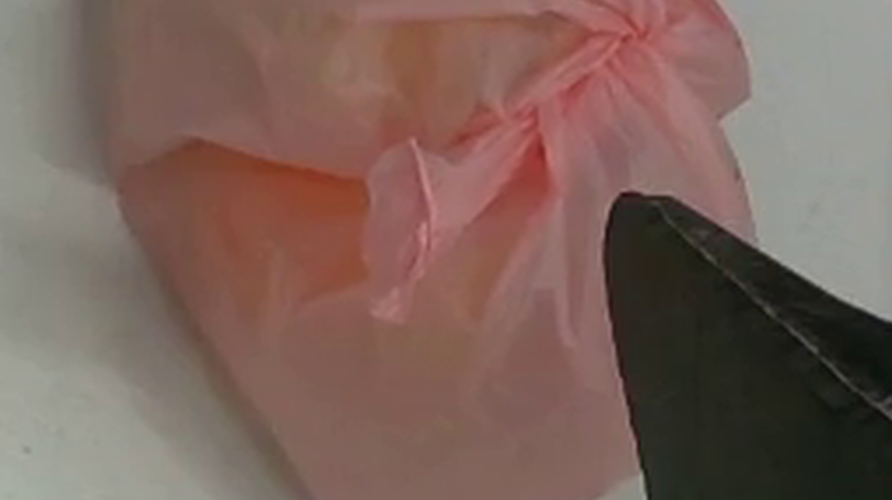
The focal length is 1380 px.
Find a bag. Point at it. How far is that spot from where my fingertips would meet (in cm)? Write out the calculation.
Where the fingertips would meet: pixel (228, 223), depth ≈ 14.9 cm
Bag: pixel (418, 22), depth ≈ 43.8 cm
Forward = object depth − fingertip depth = 43.8 − 14.9 = 28.9 cm
Right of the fingertips ≈ 5.0 cm
Down from the fingertips ≈ -3.2 cm
Straight-line distance = √(forward² + right² + down²) = √(28.9² + 5.0² + (-3.2)²) = 29.5 cm
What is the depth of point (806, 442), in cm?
9.4
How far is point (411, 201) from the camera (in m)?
0.380
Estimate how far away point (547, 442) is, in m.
0.446
